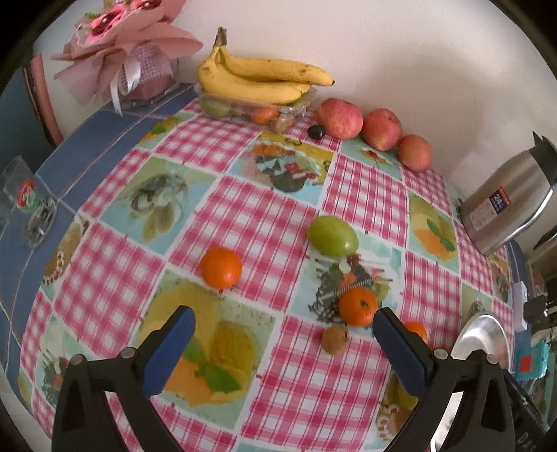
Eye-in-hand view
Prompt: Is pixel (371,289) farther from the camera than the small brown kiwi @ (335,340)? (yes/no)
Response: Yes

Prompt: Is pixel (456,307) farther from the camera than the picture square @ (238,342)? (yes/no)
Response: Yes

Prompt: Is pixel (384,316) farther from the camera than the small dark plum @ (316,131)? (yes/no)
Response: No

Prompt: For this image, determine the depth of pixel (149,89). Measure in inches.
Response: The depth is 11.1 inches.

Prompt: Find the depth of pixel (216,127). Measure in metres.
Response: Estimated at 0.283 metres.

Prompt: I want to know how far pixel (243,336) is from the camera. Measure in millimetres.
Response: The depth is 169 millimetres.

